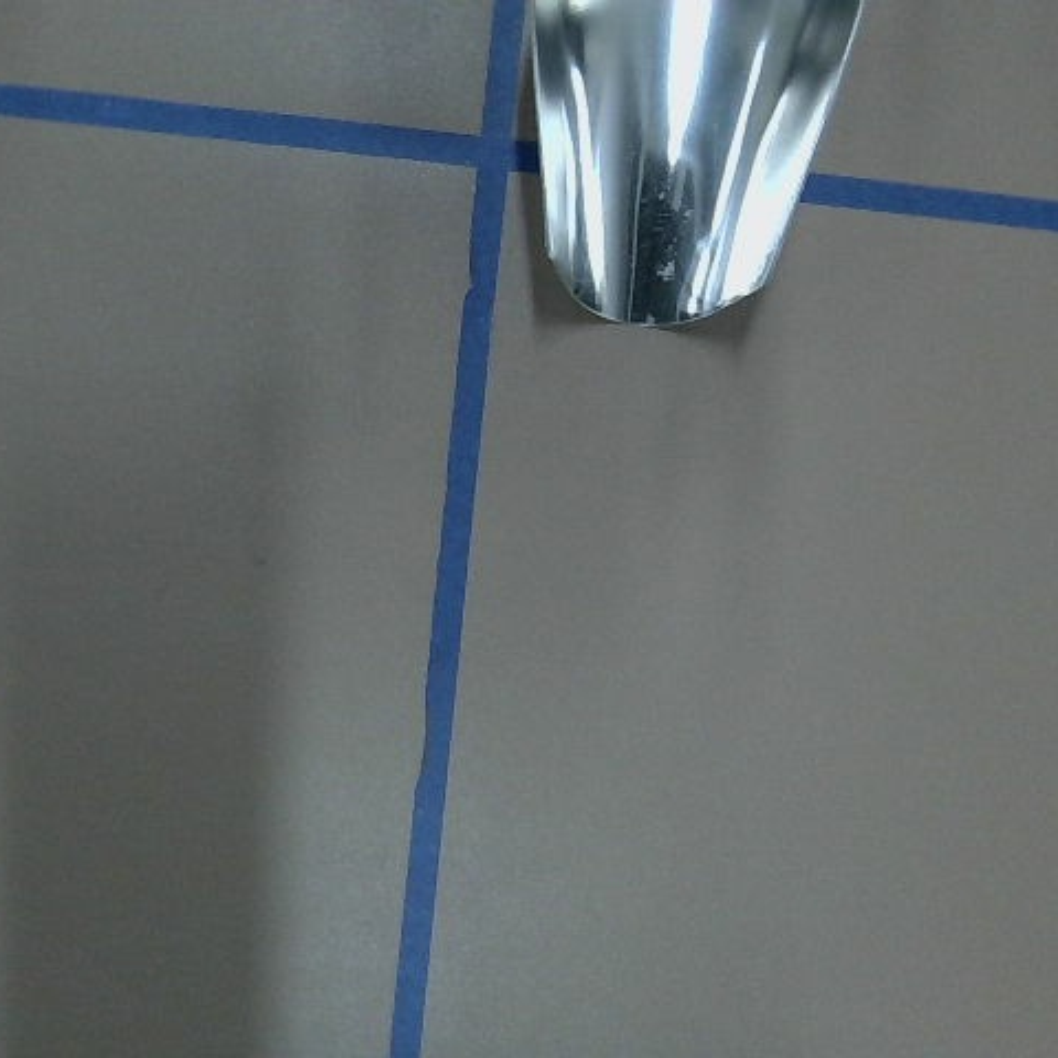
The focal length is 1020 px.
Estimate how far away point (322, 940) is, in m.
0.335
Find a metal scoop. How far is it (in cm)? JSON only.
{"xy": [682, 109], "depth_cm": 30.1}
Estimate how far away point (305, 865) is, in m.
0.334
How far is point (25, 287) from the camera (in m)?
0.323
